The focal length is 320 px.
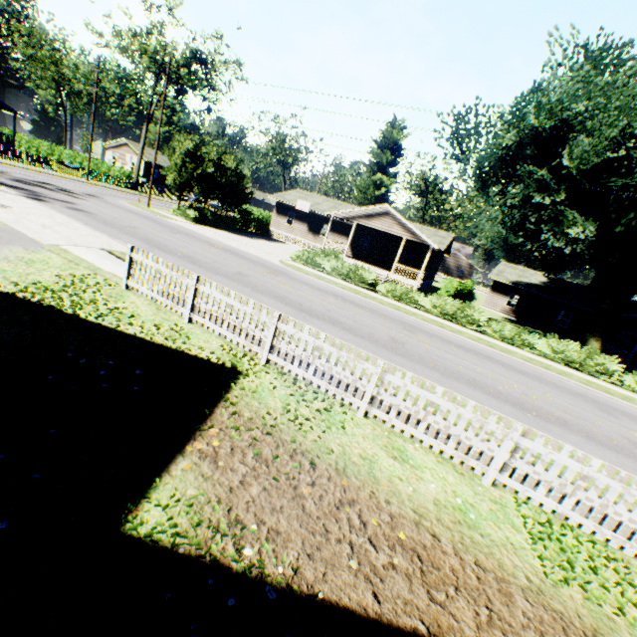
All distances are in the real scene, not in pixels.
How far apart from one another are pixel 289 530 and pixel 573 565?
4117 millimetres

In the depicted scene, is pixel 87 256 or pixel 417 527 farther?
pixel 87 256

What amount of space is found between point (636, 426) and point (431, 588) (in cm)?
1338

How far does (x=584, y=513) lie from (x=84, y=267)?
43.5 feet

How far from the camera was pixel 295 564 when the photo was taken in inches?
133

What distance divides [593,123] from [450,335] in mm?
12672

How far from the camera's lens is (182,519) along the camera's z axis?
348 centimetres

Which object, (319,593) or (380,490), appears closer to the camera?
(319,593)

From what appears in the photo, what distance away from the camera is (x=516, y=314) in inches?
1391

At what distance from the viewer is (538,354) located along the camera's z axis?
1892cm

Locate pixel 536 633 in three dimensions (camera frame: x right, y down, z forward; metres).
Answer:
(2.39, 3.45, 3.49)

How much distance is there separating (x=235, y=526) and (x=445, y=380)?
830 centimetres

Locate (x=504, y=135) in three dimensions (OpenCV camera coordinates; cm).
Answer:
(1103, -1085, 1892)

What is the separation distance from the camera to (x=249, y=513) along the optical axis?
149 inches

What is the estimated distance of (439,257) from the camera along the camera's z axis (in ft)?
122

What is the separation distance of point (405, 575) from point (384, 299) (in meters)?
18.3

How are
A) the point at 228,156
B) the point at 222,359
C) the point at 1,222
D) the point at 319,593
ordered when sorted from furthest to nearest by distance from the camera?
the point at 228,156, the point at 1,222, the point at 222,359, the point at 319,593

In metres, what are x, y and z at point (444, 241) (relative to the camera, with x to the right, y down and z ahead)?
(13.32, -8.16, 33.69)

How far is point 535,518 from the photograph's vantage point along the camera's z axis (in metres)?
5.21

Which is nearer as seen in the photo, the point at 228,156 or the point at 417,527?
the point at 417,527

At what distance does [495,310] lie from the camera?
36.5 meters

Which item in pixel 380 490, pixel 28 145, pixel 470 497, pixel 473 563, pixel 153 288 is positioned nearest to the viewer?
pixel 473 563

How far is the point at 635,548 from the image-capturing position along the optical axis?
4.93 meters
